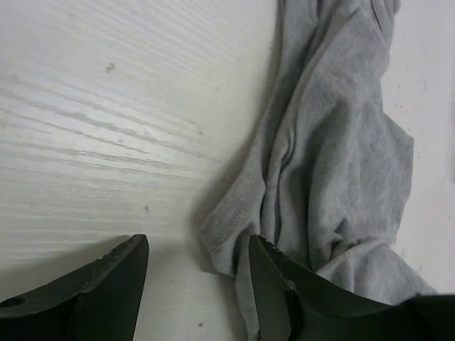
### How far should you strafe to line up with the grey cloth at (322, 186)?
2.9in to the right or so.

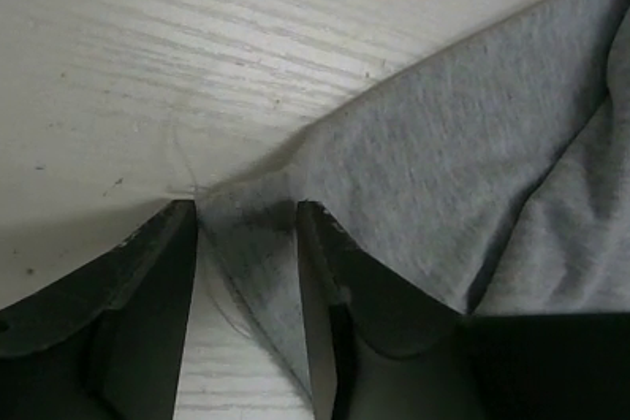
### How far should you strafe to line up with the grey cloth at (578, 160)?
4.2in to the right or so.

